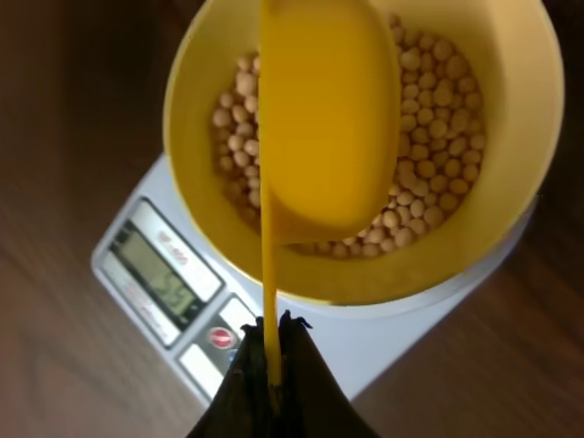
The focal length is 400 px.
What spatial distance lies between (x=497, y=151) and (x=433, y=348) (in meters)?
0.10

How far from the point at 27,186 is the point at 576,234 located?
31.8cm

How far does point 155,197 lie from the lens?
208 mm

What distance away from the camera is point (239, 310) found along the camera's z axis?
0.20 metres

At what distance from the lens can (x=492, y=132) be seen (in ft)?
0.45

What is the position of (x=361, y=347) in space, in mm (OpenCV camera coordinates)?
(31, 57, 179)

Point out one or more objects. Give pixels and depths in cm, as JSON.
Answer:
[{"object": "spoon", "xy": [329, 116], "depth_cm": 9.1}]

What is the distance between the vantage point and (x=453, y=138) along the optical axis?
0.478 ft

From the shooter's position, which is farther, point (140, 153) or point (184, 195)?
point (140, 153)

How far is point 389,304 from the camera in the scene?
0.553 feet

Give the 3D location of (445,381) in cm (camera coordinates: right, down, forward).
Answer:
(7.2, 7.7, 19.1)

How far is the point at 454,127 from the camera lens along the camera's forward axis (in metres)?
0.14

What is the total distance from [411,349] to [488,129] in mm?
110

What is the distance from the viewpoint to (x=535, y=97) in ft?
0.38

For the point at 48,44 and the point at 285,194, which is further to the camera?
the point at 48,44

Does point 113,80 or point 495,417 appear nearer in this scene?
point 495,417

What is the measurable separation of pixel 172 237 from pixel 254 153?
8.0 cm

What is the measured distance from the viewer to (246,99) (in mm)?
154
